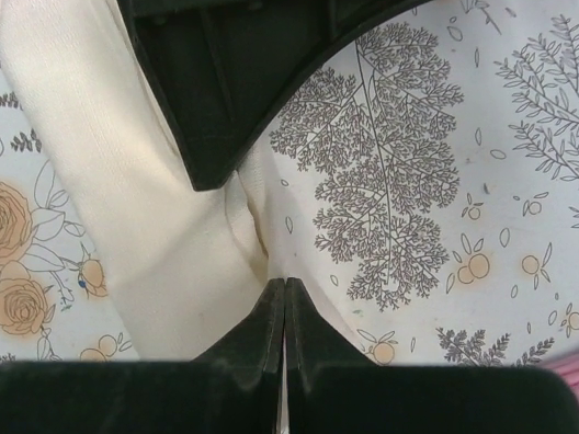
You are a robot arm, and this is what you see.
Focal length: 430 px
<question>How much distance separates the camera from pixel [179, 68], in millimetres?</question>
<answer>145 millimetres or so.</answer>
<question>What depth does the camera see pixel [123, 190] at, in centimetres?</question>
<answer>About 19.2 centimetres from the camera.</answer>
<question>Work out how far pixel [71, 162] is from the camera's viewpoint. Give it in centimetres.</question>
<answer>Approximately 19.2 centimetres.</answer>
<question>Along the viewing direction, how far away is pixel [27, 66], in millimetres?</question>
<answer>It's roughly 190 millimetres from the lens.</answer>
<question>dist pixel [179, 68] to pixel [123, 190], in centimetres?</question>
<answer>They're about 7.1 centimetres apart.</answer>
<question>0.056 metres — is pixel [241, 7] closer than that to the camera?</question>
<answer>No</answer>
